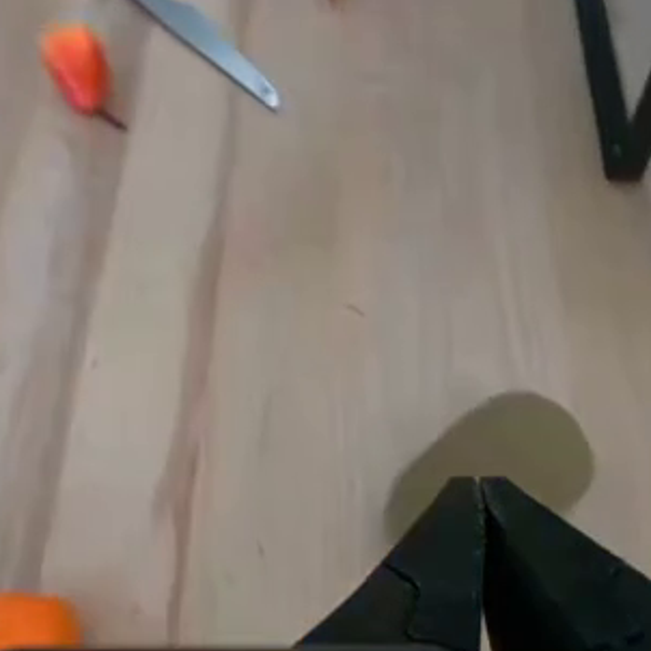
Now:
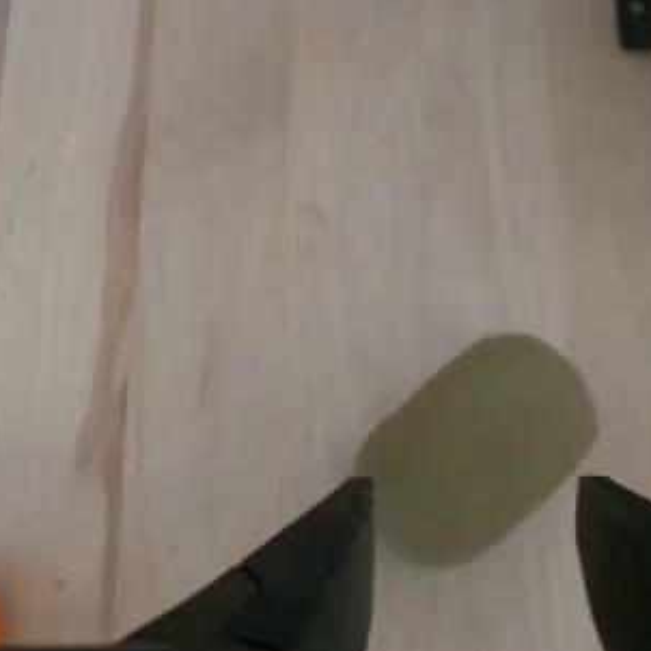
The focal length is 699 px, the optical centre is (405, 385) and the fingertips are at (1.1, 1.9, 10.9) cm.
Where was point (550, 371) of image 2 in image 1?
[549, 414]
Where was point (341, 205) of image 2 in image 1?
[377, 305]
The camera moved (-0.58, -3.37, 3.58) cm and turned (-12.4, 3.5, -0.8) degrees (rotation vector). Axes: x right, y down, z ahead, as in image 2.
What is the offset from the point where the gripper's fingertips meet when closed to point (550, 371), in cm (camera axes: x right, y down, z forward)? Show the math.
In image 1: (549, 414)
Lens distortion: small
Without the rotation = (549, 414) rotated by (12.4, -3.5, 0.8) degrees = (507, 264)
Shift in y = 264 - 371 = -107 px
Pixels from centre = 264 - 385 = -121 px
Depth = (focal length * move down - pixels from centre * move ahead) / shift = (699 * (-3.37) - (-121) * 3.58) / (-107) = (-2355.63 - (-433.18)) / (-107) = -1922.45 / (-107) = 18.0 cm
Right of the camera = (x - centre x) * depth / focal length = (550 - 405) * 18.0 / 699 = 3.7 cm
Down from the camera = (y - centre y) * depth / focal length = (371 - 385) * 18.0 / 699 = -0.4 cm
Offset = (right, down, depth) - fingertips = (3.7, -0.4, 18.0) - (1.1, 1.9, 10.9) = (2.6, -2.3, 7.1) cm
Between the fingers? no
